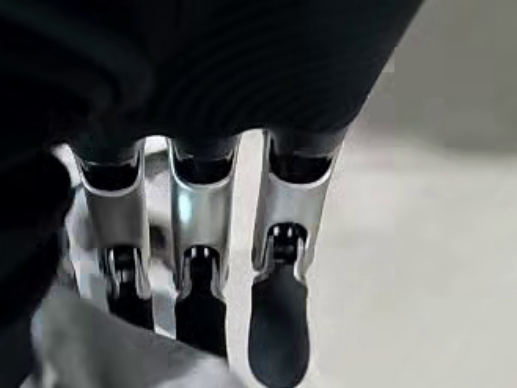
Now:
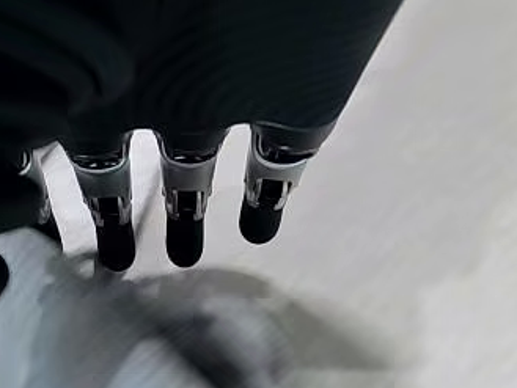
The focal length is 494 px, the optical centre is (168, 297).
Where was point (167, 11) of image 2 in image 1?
on the gripper
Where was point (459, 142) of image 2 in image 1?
out of view
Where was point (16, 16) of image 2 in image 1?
on the gripper
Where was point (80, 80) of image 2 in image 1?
on the gripper
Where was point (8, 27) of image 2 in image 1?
on the gripper
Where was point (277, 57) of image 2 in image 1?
on the gripper
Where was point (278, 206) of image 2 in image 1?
on the gripper
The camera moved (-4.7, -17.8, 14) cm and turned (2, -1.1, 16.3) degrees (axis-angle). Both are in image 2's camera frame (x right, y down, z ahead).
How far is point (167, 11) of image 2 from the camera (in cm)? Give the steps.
Match in image 1: it moves with the camera, so can't triangulate
Depth by eye ≈ 6.3 cm
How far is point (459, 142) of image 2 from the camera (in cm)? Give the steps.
Match in image 1: out of view, so can't triangulate
Depth by eye ≈ 23.6 cm
